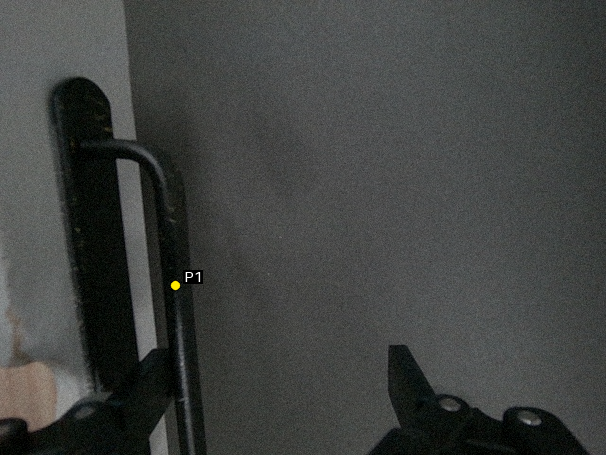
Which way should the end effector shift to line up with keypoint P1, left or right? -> Left
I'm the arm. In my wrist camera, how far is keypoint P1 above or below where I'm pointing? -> Up 0.05 m
